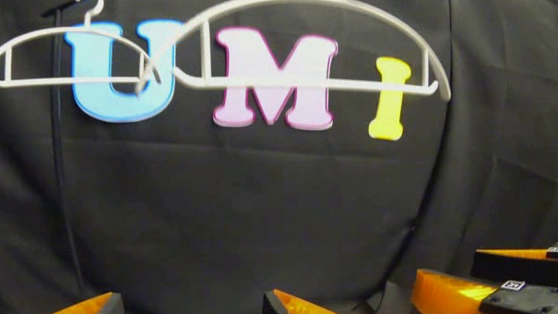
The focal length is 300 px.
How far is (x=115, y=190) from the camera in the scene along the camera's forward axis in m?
0.662

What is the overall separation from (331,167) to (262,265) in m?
0.387

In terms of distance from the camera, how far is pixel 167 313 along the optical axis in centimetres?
79.4

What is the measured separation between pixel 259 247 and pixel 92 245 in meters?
0.486

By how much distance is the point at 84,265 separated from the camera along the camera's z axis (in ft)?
2.217

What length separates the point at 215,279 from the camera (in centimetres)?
81.0

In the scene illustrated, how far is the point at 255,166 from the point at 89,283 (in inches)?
25.82

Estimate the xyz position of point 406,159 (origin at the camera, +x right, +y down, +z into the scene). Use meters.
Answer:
(0.432, 0.008, 0.925)

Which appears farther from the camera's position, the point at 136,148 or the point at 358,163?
the point at 358,163

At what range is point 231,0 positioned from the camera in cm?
65.5

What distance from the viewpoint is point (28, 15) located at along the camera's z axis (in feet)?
1.571

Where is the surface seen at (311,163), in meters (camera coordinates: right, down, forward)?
(0.090, 0.021, 0.812)

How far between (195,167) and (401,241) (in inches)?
32.54

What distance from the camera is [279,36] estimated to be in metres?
0.700

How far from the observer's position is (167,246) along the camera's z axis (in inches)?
29.00

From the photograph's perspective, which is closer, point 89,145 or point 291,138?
point 89,145

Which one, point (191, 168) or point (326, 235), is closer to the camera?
point (191, 168)

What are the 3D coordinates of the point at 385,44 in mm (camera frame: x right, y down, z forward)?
(346, -373, 804)

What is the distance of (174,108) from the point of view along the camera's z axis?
26.23 inches

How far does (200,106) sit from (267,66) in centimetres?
20.4

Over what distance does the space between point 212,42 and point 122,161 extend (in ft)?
1.332
